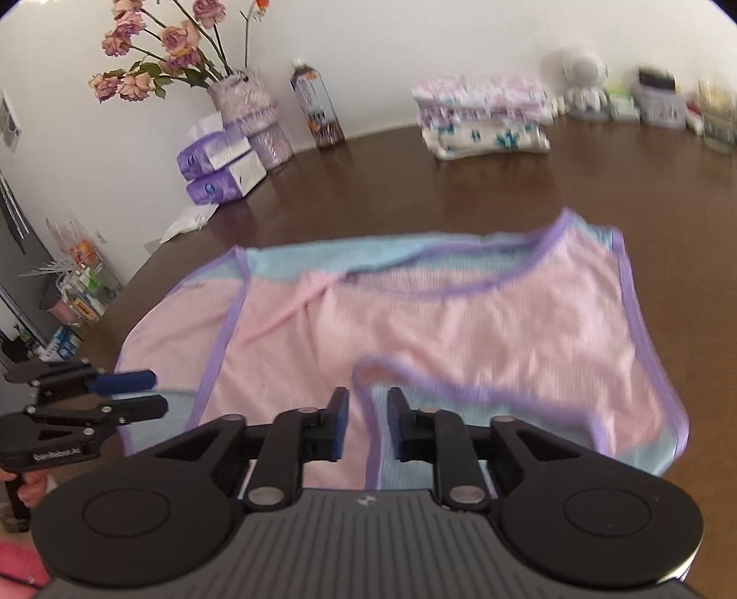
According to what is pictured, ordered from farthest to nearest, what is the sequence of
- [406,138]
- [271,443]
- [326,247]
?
[406,138]
[326,247]
[271,443]

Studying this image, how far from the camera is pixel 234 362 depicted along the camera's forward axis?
0.902ft

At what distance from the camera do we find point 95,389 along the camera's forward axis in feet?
0.658

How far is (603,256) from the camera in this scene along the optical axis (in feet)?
0.718

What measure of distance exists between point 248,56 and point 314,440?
2.678ft

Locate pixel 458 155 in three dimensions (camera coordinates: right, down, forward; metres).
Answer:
(0.127, -0.220, 0.437)

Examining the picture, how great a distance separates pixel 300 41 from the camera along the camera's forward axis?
0.543 meters

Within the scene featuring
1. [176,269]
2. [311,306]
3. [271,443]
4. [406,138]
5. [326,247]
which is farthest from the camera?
[406,138]

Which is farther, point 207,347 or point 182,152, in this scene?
point 182,152

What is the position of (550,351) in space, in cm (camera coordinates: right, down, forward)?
(10.7, 2.3, 18.1)

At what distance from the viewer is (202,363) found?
0.289 m

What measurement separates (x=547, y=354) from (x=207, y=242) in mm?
516

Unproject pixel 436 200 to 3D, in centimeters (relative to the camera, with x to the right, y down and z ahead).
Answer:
(7.7, -12.4, 36.5)

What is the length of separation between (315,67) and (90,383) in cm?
69.2

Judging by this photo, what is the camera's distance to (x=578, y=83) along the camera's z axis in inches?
16.32

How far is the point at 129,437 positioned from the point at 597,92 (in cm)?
82.9

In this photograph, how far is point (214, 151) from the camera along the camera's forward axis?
536 mm

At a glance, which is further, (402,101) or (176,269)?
(402,101)

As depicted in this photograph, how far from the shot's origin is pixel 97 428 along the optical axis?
0.538 ft

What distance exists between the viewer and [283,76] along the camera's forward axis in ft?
1.992

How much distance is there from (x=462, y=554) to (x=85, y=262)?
6.734 ft

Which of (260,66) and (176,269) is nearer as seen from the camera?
(176,269)

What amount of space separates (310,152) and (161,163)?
592 millimetres
